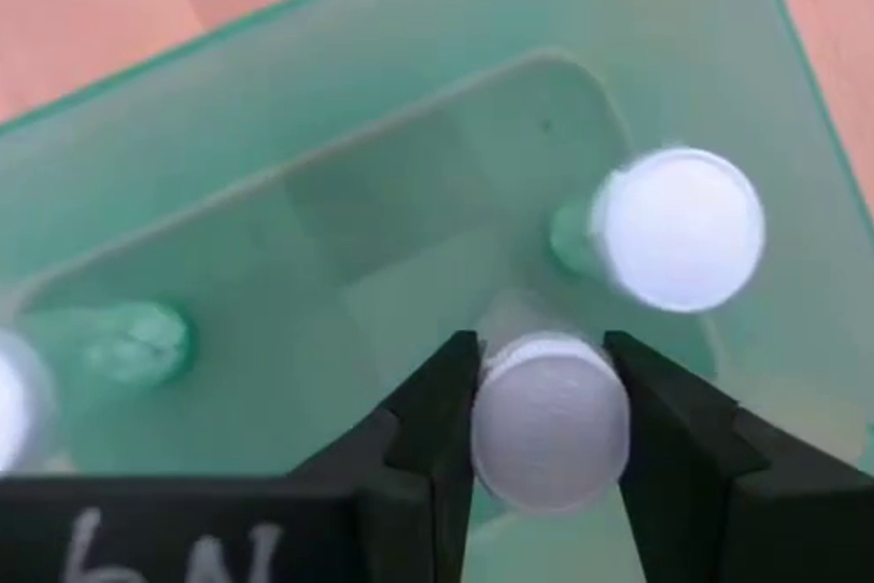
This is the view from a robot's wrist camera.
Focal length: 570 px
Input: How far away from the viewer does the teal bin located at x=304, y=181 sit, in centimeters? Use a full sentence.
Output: The distance from the camera to the teal bin located at x=304, y=181 is 15.0 centimeters.
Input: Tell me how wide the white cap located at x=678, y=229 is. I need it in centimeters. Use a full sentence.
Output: The real-world width of the white cap located at x=678, y=229 is close to 2.8 centimeters.
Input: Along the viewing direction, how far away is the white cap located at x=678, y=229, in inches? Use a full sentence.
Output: From the viewpoint of this photo, the white cap located at x=678, y=229 is 3.7 inches away.
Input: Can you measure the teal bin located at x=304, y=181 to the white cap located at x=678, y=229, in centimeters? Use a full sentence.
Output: A straight line from the teal bin located at x=304, y=181 to the white cap located at x=678, y=229 would be 10.0 centimeters long.
